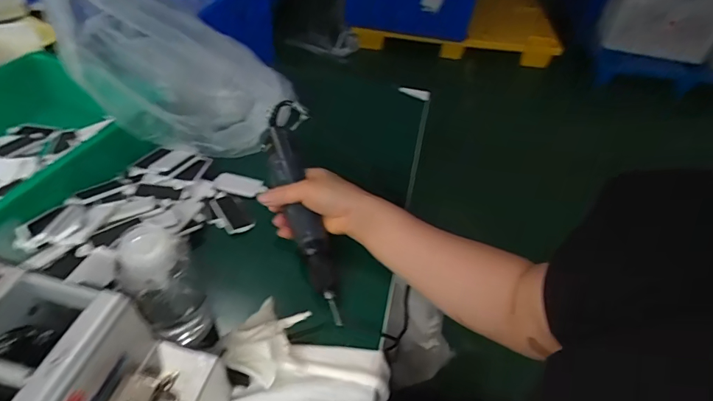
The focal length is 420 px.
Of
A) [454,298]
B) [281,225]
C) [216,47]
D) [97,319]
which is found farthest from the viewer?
[216,47]

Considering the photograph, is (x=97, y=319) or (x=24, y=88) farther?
(x=24, y=88)

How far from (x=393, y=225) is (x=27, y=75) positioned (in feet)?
1.933

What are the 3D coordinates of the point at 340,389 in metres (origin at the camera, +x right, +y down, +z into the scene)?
(-0.015, 0.181, 0.397)

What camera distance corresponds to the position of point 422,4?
89.28 inches

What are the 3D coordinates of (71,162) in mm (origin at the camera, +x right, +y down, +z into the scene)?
(-339, -45, 494)

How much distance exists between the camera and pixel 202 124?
1.888 feet

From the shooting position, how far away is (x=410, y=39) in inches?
88.28

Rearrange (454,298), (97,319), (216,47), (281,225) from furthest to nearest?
(216,47) → (281,225) → (454,298) → (97,319)

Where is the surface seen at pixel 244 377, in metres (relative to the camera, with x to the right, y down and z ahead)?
(-0.106, 0.167, 0.391)

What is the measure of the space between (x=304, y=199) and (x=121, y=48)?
29.7cm

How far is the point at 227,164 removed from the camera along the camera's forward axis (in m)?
0.578

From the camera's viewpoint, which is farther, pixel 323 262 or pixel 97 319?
pixel 323 262

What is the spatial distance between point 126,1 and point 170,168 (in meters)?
0.199

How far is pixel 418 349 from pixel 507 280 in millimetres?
555

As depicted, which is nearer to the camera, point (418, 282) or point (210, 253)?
point (418, 282)

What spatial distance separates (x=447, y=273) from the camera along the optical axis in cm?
44.6

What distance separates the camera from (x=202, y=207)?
1.704 feet

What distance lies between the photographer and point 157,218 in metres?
0.481

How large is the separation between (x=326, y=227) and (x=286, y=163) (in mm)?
99

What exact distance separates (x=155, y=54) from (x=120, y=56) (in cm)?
4.7

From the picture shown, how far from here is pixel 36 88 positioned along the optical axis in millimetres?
624

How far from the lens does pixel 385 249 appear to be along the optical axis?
0.458 m
